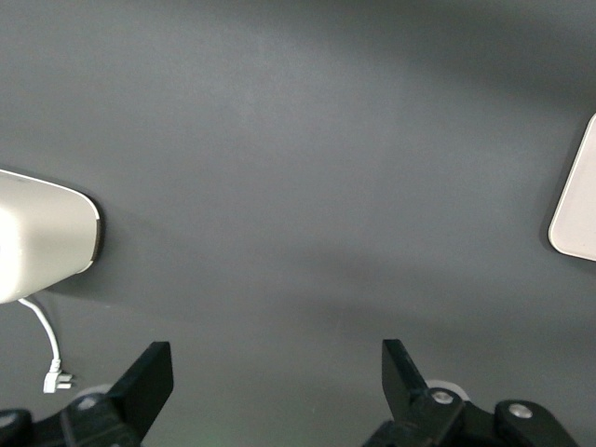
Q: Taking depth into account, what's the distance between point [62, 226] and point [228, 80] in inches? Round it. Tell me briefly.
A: They're about 12 inches apart.
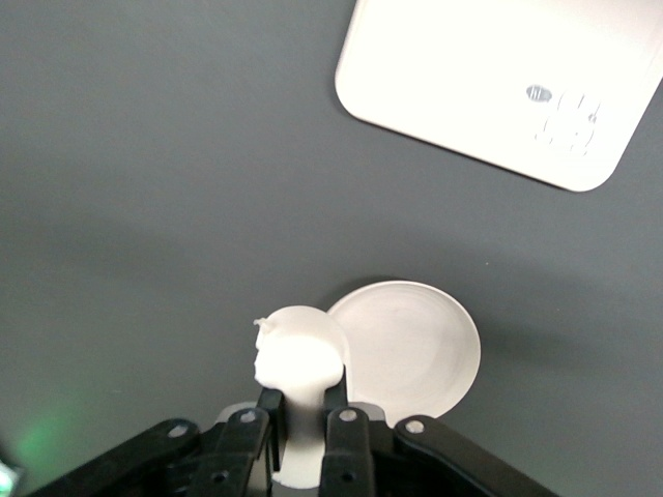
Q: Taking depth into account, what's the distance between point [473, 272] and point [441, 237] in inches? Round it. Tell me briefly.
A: They're about 2 inches apart.
